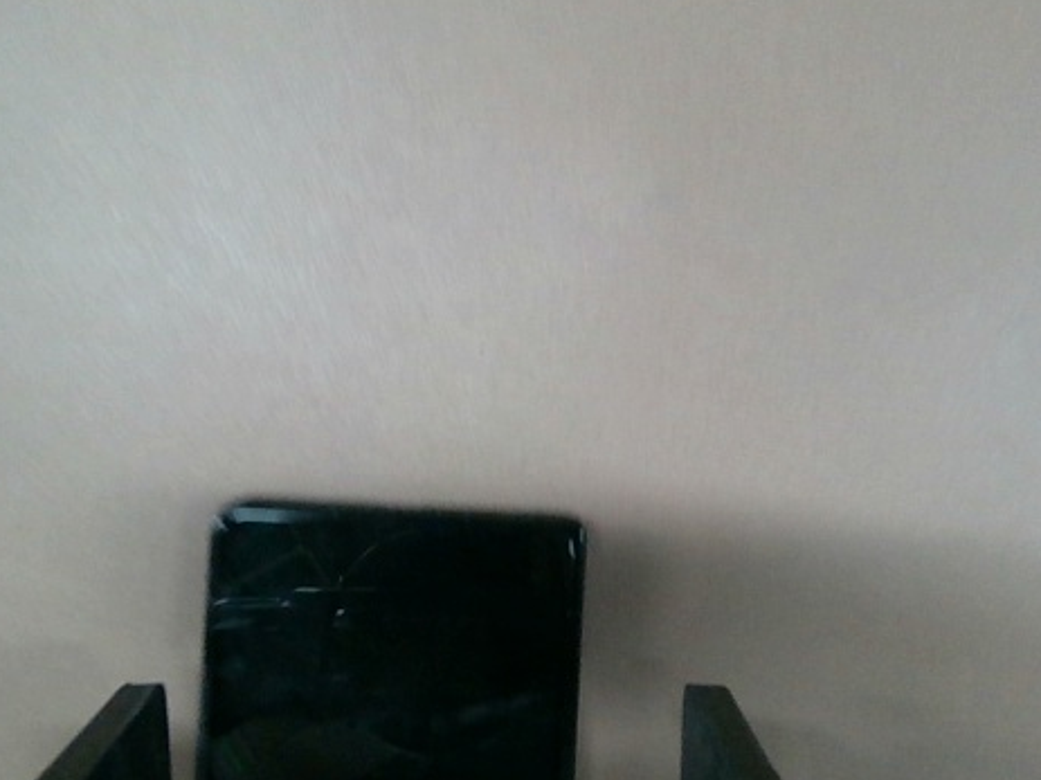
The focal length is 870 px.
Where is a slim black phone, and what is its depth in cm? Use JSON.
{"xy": [392, 648], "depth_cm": 15.5}
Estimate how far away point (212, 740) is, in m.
0.154
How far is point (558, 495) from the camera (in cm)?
17.1
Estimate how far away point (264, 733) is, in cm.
15.4
